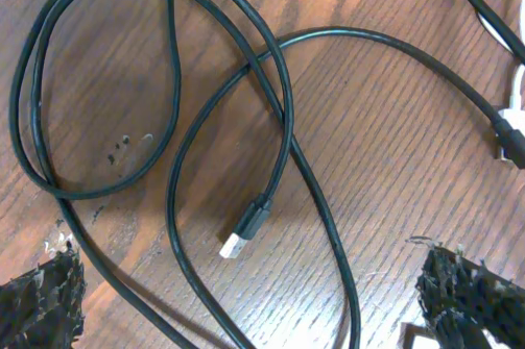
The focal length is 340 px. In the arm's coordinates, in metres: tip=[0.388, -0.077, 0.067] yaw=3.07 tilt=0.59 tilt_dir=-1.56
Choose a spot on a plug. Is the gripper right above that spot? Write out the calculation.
Plug: pixel (256, 214)
Where the gripper would land: (254, 253)
Offset right in the picture ~ 0.001 m
Offset up in the picture ~ 0.019 m
Picture right, in the arm's axes = (cos(yaw), sin(yaw)) = (cos(3.07), sin(3.07)) = (-0.997, 0.072)
Picture up, in the arm's axes = (-sin(yaw), cos(yaw)) = (-0.072, -0.997)
Move = offset right * picture right + offset up * picture up = 0.001 * (-0.997, 0.072) + 0.019 * (-0.072, -0.997) = (-0.002, -0.019) m
Target = tip + move = (0.388, -0.077) + (-0.002, -0.019) = (0.386, -0.096) m
Distance to move = sqrt((-0.002)**2 + (-0.019)**2) = 0.019 m
Lined up (within 0.02 m)? 0.019 < 0.02, so yes
